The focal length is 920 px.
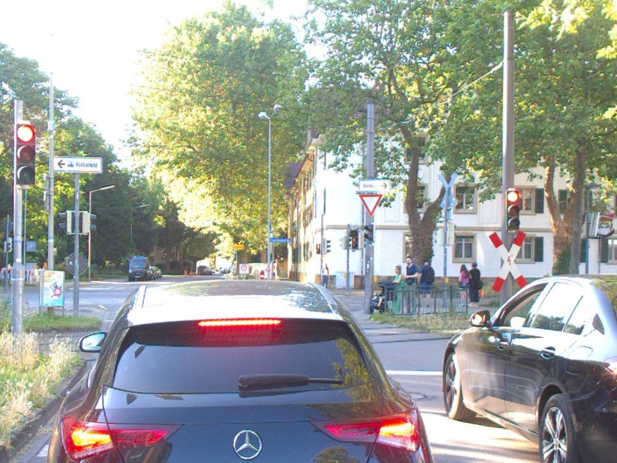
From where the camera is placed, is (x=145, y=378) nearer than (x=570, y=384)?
Yes

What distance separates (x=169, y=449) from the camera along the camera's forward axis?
3491mm

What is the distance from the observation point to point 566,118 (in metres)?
33.1

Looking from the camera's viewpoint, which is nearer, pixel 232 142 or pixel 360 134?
pixel 360 134

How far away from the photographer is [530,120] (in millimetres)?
33875

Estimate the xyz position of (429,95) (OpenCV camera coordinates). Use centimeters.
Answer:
(545, -590, 4265)

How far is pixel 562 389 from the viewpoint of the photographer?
671 centimetres

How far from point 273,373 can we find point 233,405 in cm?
24

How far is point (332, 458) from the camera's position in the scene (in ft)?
11.6

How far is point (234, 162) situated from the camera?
6300 centimetres

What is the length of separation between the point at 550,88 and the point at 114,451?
34.2 metres

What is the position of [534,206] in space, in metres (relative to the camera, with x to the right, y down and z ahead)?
(14.43, -1.53, 60.62)

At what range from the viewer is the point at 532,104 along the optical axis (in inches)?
1401

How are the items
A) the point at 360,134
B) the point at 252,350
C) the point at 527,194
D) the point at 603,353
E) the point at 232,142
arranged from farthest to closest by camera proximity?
the point at 232,142 → the point at 527,194 → the point at 360,134 → the point at 603,353 → the point at 252,350

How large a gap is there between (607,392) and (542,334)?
4.07 ft

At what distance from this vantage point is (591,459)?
19.7ft

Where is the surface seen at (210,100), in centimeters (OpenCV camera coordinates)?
(-658, -841, 6177)

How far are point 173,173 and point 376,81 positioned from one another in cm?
3469

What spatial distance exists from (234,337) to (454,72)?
39893 millimetres

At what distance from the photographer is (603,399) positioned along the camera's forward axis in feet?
19.1

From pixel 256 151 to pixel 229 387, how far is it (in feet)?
197

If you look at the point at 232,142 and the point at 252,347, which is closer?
the point at 252,347

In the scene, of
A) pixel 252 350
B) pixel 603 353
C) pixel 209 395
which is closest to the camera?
pixel 209 395
